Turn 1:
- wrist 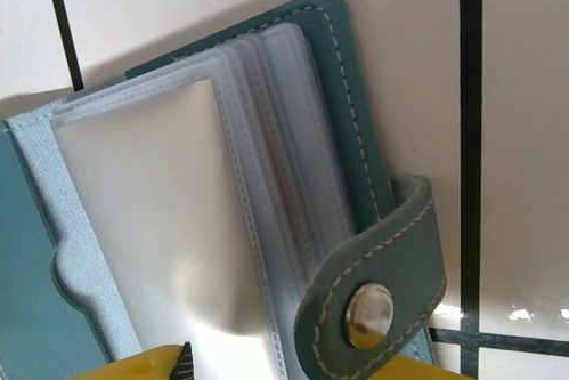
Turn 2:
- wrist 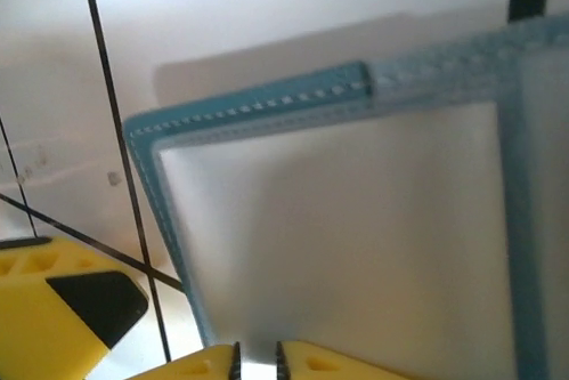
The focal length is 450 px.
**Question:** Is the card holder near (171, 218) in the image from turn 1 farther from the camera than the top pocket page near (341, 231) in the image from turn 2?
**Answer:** yes

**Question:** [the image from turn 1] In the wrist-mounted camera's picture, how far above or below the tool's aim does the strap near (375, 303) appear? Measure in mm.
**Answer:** up: 27mm

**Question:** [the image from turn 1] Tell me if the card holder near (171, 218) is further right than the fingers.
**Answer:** no

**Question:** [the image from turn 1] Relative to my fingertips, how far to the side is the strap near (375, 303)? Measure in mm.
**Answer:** right: 18mm

